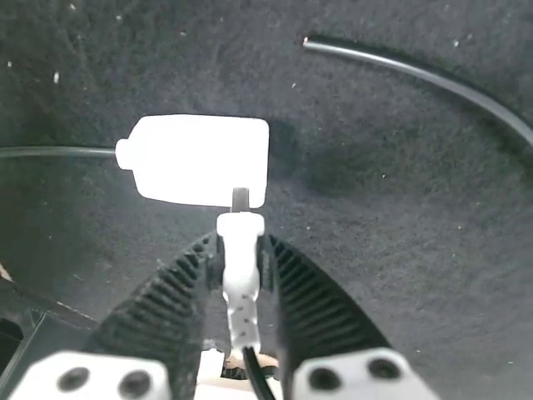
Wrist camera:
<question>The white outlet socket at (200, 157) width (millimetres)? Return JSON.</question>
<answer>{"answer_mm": 32}</answer>
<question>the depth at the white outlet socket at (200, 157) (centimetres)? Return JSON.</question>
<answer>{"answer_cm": 12.8}</answer>
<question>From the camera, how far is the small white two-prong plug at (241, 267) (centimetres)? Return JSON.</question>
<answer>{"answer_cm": 12.4}</answer>
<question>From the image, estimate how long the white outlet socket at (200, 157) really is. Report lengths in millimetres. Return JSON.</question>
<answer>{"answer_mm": 53}</answer>
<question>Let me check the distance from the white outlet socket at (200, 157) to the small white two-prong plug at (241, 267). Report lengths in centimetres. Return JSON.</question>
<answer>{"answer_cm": 3.9}</answer>
